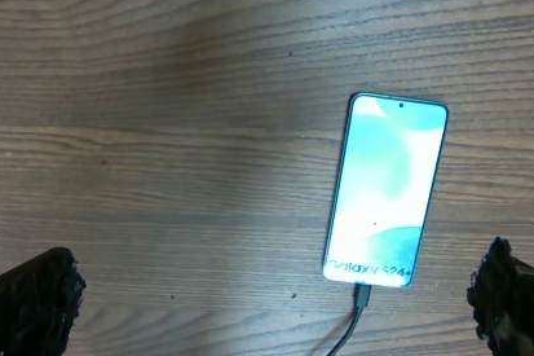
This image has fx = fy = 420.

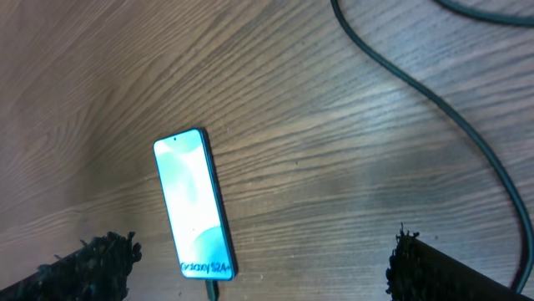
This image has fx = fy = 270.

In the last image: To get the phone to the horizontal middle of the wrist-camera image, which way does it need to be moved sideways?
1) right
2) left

1) right

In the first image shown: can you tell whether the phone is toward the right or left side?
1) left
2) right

2) right

